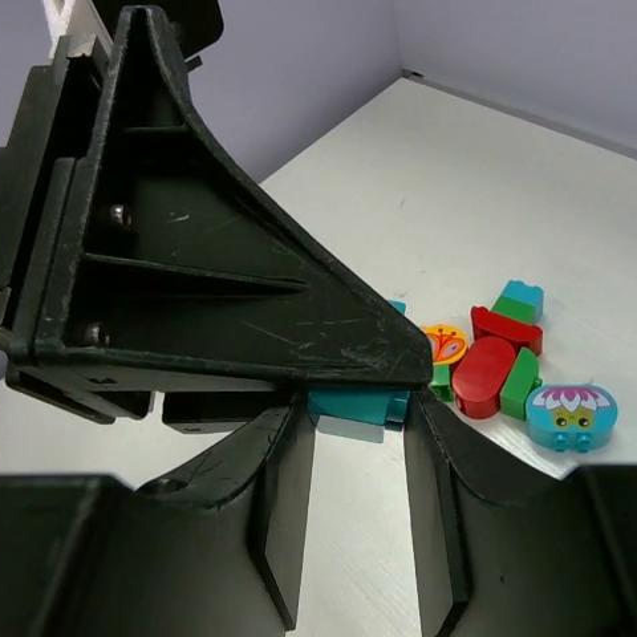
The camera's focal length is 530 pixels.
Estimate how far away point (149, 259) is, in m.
0.12
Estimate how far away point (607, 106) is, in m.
0.57
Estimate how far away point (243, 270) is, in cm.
12.1
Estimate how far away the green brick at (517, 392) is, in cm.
41.6
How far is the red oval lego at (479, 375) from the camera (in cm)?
40.9
